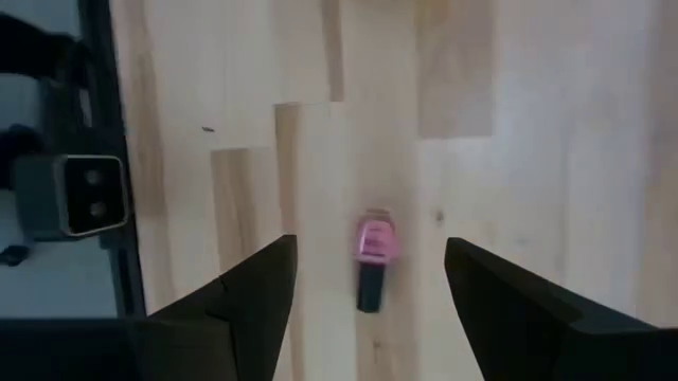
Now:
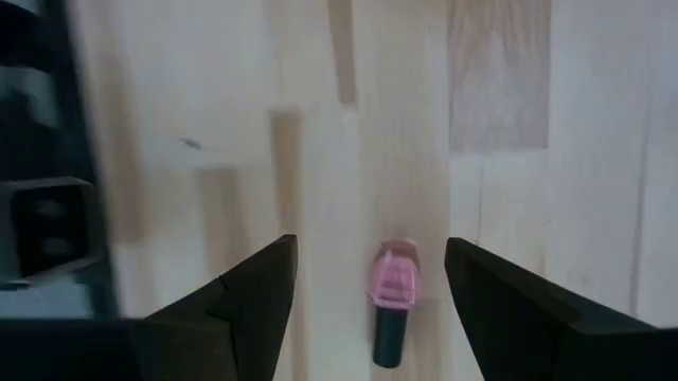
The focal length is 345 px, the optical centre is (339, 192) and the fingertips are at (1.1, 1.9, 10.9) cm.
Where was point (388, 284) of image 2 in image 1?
[369, 243]
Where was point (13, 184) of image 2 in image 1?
[65, 155]
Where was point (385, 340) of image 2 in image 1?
[366, 289]
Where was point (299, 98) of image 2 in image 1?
[297, 95]
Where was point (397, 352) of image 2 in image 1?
[377, 300]
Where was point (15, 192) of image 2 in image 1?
[66, 159]
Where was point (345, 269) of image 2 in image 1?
[334, 233]
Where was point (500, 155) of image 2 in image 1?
[457, 140]
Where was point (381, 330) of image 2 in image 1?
[364, 281]
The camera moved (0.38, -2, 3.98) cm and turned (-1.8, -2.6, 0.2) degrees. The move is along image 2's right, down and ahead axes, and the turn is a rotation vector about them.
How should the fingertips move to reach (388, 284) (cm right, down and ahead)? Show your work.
In image 1: (369, 243)
Lens distortion: small
Without the rotation = (369, 243) rotated by (1.8, 2.6, -0.2) degrees = (385, 232)
Parallax in y = 232 - 284 = -52 px
Pixels from centre = 232 - 192 = 40 px
Depth = (focal length × move down - pixels from centre × move ahead) / parallax = (345 × (-2) - 40 × 3.98) / (-52) = (-690 - 159.2) / (-52) = -849.2 / (-52) = 16.3 cm
Right of the camera = (x - centre x) × depth / focal length = (388 - 339) × 16.3 / 345 = 2.3 cm
Down from the camera = (y - centre y) × depth / focal length = (284 - 192) × 16.3 / 345 = 4.3 cm
From the fingertips = (right, down, depth) - fingertips = (2.3, 4.3, 16.3) - (1.1, 1.9, 10.9) = (1.2, 2.4, 5.4) cm
Is that point where the fingertips would close? no
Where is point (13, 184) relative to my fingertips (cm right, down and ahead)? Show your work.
In image 1: (65, 155)
Lens distortion: small
Without the rotation = (65, 155) rotated by (1.8, 2.6, -0.2) degrees = (89, 146)
Parallax in x = 89 - 13 = 76 px
Pixels from centre = 89 - 339 = -250 px
Depth = (focal length × move right - pixels from centre × move ahead) / parallax = (345 × 0.38 - (-250) × 3.98) / 76 = (131.1 - (-995)) / 76 = 1126.1 / 76 = 14.8 cm
Right of the camera ≈ -14.2 cm
Down from the camera ≈ -0.4 cm
From the fingertips = (right, down, depth) - fingertips = (-14.2, -0.4, 14.8) - (1.1, 1.9, 10.9) = (-15.3, -2.3, 3.9) cm
Is that point where the fingertips would close? no
